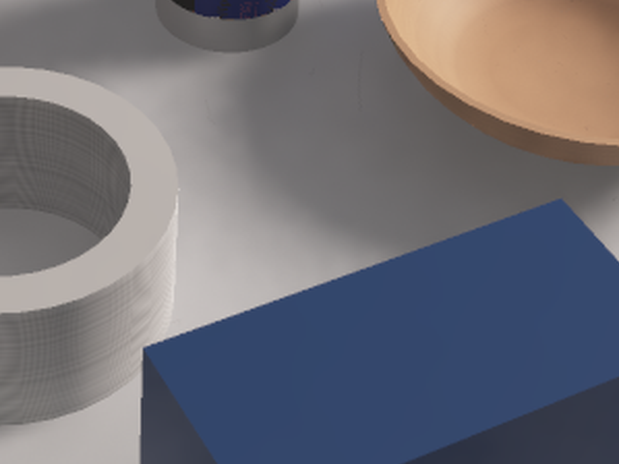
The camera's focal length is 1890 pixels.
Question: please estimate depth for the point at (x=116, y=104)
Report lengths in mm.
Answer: 575 mm

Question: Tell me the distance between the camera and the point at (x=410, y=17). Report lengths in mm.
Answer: 663 mm

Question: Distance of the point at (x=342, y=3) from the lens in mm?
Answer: 696 mm

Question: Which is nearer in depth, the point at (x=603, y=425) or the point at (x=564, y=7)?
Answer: The point at (x=603, y=425)

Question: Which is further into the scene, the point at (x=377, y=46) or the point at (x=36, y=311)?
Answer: The point at (x=377, y=46)

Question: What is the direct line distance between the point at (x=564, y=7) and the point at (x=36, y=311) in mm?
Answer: 270 mm

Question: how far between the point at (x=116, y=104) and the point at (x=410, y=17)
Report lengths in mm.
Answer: 134 mm

